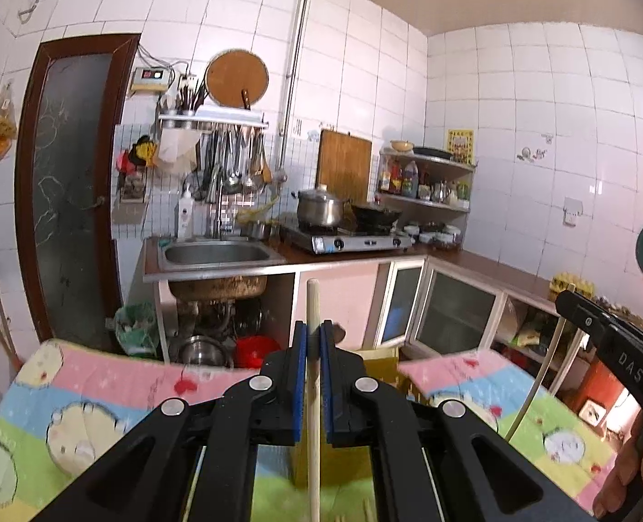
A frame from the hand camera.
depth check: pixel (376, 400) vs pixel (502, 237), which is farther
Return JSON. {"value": "pixel (502, 237)"}
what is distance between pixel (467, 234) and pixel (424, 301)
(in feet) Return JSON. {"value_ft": 2.4}
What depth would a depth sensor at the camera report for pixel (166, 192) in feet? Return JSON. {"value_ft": 4.1}
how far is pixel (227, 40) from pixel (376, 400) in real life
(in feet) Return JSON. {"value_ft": 5.7}
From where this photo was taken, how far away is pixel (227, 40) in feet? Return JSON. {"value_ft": 3.8}
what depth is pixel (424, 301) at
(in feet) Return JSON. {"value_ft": 5.5}
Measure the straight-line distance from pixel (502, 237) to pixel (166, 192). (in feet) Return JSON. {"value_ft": 7.1}
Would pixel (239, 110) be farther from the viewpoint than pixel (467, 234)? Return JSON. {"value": false}
